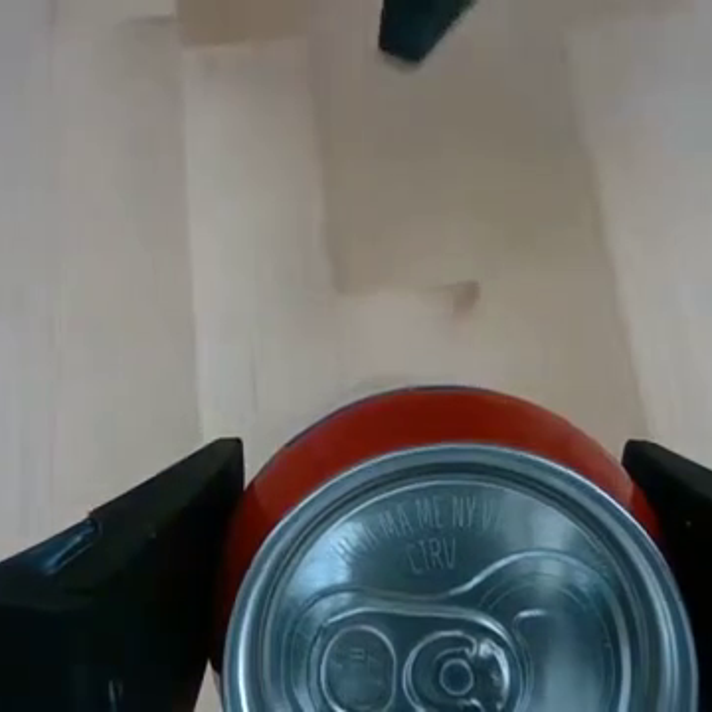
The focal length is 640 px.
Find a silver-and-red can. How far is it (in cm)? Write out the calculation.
Pixel: (449, 582)
Opposite edges: (228, 549), (659, 549)
Apparent size = 659 - 228 = 431 px
Real size ≈ 5.4 cm
Distance from the camera = focal length × real size / apparent size = 640 × 5.4 / 431 = 8.0 cm
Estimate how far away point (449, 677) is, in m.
0.076
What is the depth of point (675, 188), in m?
0.226
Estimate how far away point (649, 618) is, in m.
0.077
